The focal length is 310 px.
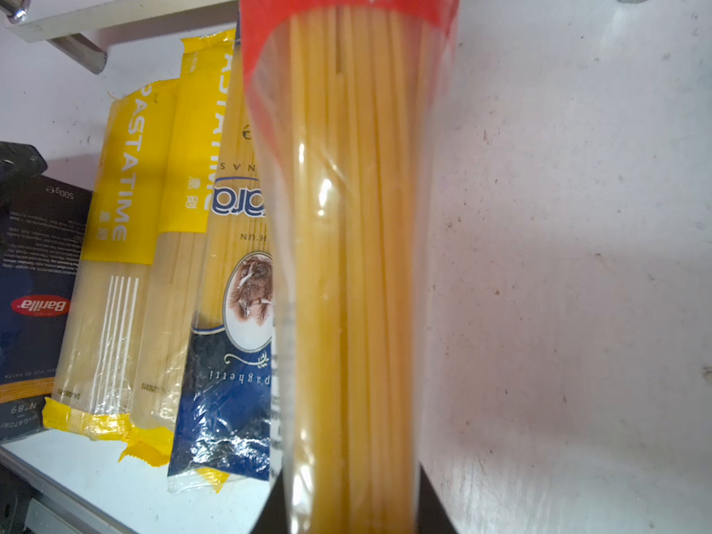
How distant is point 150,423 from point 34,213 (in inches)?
7.13

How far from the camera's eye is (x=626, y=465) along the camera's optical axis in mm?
149

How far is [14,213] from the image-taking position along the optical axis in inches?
8.69

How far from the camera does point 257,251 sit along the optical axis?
0.188 metres

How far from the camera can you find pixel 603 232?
164mm

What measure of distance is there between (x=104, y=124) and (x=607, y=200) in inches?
16.72

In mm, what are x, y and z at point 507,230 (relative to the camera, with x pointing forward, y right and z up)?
(178, 86, 19)

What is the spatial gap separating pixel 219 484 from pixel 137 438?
7.1cm

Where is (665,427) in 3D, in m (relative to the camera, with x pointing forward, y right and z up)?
(0.146, 0.143, -0.069)

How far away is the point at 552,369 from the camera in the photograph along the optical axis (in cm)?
16.2

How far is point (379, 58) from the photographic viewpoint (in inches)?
2.75

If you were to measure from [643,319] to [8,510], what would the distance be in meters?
0.495

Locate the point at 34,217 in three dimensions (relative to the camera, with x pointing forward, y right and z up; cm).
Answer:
(23.2, -25.1, 3.6)

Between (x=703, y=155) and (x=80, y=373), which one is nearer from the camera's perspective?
(x=703, y=155)

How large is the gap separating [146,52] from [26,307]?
243 millimetres

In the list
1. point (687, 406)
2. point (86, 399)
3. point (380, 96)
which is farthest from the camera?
point (86, 399)

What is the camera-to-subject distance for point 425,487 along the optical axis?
6.9cm

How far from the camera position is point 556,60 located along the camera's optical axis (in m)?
0.183

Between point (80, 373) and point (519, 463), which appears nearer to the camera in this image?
point (519, 463)

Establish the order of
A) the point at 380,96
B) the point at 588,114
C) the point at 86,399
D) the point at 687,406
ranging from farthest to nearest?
1. the point at 86,399
2. the point at 588,114
3. the point at 687,406
4. the point at 380,96

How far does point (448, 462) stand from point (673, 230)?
0.519 feet

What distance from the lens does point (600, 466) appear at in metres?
0.151

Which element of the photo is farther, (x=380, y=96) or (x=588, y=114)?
(x=588, y=114)
